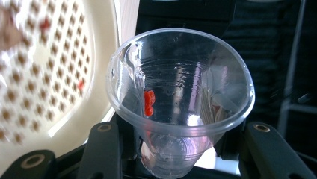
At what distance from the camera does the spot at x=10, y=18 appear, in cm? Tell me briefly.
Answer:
The spot at x=10, y=18 sits 8.8 centimeters from the camera.
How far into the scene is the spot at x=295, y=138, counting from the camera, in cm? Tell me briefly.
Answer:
In this image, the depth of the spot at x=295, y=138 is roughly 214.4 centimeters.
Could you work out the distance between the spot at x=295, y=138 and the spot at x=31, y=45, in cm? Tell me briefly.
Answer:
The distance of the spot at x=295, y=138 from the spot at x=31, y=45 is about 287.6 centimeters.
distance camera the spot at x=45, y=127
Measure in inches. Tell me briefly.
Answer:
The range from the camera to the spot at x=45, y=127 is 4.6 inches.
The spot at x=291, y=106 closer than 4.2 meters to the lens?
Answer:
yep
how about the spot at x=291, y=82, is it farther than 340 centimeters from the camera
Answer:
nope
